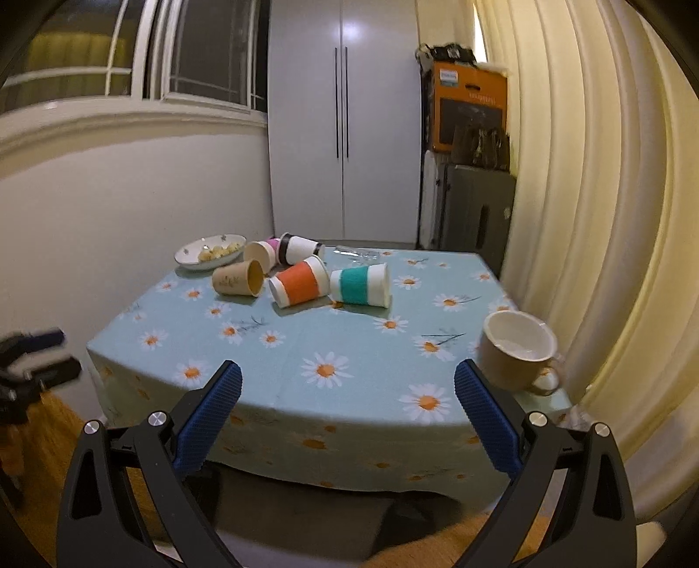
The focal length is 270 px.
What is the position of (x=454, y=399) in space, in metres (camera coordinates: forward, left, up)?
(0.280, -0.127, -0.129)

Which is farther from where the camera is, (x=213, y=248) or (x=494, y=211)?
(x=494, y=211)

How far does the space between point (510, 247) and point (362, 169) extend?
1.03 metres

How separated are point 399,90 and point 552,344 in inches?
67.16

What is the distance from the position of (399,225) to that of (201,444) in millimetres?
1827

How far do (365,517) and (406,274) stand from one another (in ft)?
1.88

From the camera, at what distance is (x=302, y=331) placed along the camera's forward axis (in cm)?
40.4

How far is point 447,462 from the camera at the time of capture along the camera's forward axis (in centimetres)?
27.3

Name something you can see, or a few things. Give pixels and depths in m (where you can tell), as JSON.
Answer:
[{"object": "white wardrobe", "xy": [345, 131], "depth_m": 1.507}, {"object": "beige mug", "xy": [518, 356]}, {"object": "daisy tablecloth", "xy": [350, 350], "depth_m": 0.366}]

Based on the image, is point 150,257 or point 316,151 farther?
point 316,151

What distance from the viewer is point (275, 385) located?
1.010ft

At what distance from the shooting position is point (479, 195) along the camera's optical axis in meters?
1.12

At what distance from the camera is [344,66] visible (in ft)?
4.18

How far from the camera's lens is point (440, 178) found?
4.300 feet

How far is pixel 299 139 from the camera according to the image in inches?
61.53

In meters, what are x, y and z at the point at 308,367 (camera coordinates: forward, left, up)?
(0.338, 0.049, -0.100)

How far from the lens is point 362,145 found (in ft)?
5.07

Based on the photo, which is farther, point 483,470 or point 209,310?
point 209,310
